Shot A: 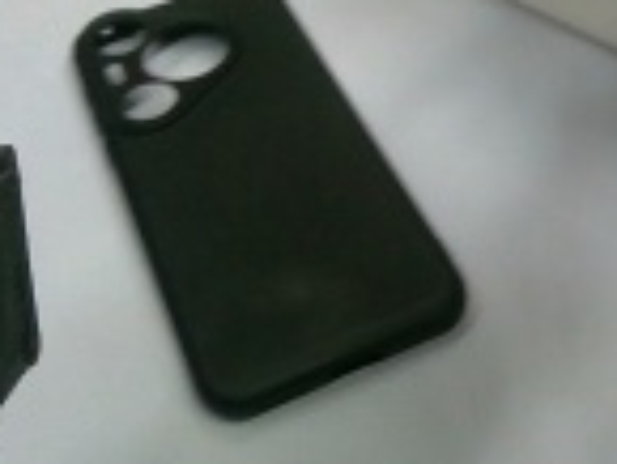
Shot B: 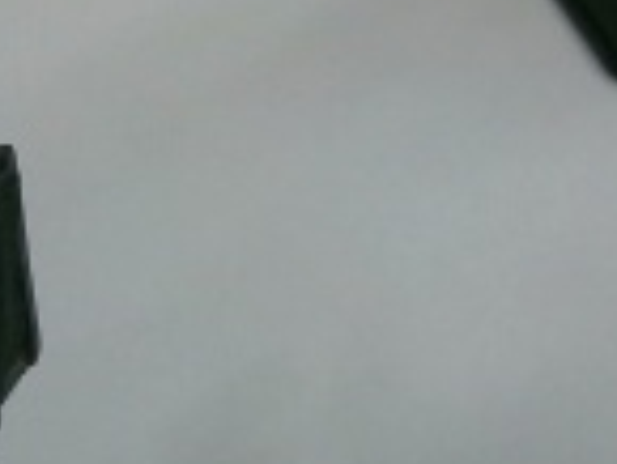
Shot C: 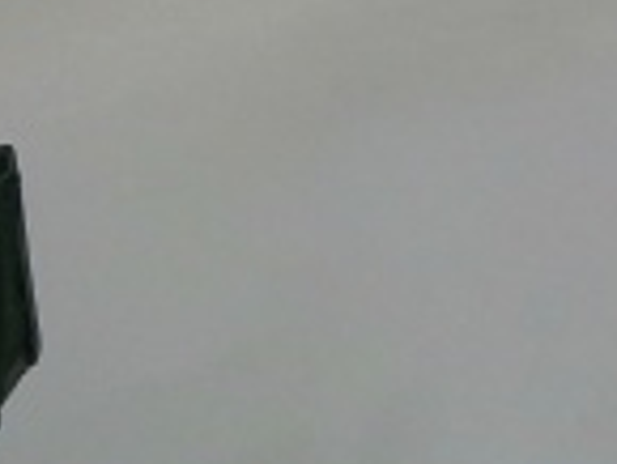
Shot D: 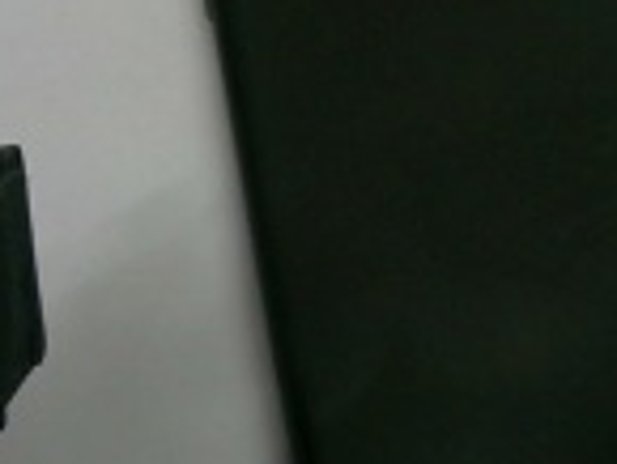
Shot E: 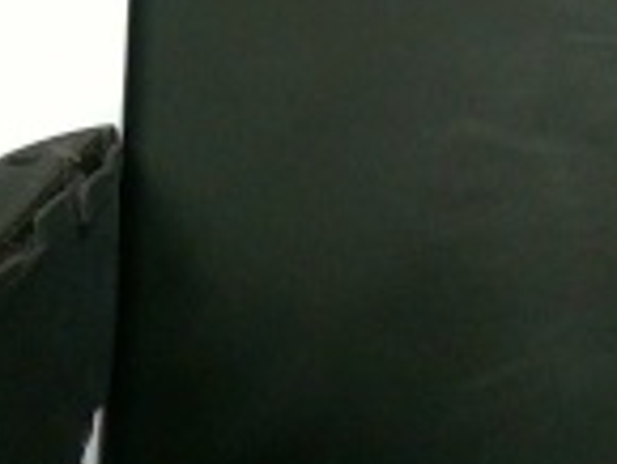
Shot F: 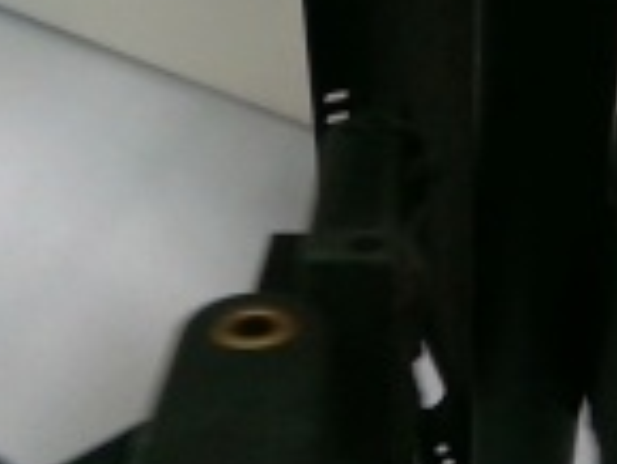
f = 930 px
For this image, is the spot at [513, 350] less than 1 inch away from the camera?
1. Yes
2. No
2. No
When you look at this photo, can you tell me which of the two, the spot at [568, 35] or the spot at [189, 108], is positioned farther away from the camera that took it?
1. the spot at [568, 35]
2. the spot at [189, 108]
2. the spot at [189, 108]
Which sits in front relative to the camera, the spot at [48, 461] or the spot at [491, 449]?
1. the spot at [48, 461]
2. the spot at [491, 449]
2. the spot at [491, 449]
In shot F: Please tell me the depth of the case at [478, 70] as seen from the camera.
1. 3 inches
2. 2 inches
1. 3 inches
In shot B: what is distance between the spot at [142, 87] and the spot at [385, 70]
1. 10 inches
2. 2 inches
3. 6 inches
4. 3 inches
4. 3 inches
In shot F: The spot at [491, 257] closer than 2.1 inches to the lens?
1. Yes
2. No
2. No
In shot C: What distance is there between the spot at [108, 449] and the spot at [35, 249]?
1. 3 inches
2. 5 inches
1. 3 inches
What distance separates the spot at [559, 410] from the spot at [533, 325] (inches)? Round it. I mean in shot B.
1 inch
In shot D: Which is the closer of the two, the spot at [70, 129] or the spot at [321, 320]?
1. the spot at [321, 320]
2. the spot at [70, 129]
1. the spot at [321, 320]
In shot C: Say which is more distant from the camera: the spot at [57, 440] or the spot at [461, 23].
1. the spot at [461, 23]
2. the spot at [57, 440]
1. the spot at [461, 23]
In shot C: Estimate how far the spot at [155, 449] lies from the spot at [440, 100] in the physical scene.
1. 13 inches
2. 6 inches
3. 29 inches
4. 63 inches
2. 6 inches
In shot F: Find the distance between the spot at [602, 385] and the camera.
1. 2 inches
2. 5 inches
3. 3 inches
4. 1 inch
3. 3 inches
